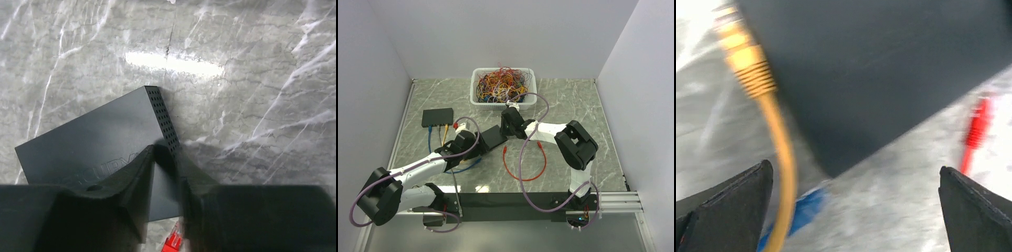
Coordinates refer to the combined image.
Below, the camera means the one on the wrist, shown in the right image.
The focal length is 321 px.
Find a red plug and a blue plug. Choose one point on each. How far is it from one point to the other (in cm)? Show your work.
Red plug: pixel (977, 122), depth ≈ 22.9 cm
Blue plug: pixel (804, 209), depth ≈ 17.9 cm
Offset across the image ≈ 12.5 cm
Depth offset = 22.9 - 17.9 = 5.0 cm
Distance = sqrt(offset across the image^2 + depth offset^2) = sqrt(12.5^2 + 5.0^2) = 13.5 cm
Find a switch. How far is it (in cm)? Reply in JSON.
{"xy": [885, 34], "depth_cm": 15.6}
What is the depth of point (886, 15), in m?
0.15
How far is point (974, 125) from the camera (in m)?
0.23
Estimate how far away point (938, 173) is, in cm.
23.1
